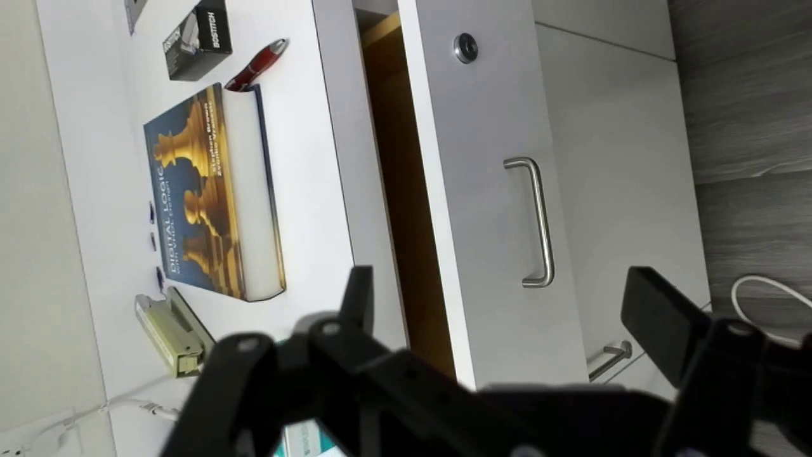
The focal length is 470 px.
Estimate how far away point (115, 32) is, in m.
0.782
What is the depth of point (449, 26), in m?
0.365
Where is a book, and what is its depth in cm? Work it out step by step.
Position in the image: (207, 143)
Opposite edges: (199, 92), (227, 294)
Apparent size = √((227 − 199)² + (294 − 92)²) = 204 px
Real size ≈ 18.8 cm
Distance = focal length × real size / apparent size = 470 × 18.8 / 204 = 43.3 cm
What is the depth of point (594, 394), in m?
0.095
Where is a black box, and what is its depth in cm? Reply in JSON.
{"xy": [198, 42], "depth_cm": 44.2}
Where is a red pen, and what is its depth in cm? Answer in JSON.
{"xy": [271, 51], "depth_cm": 38.1}
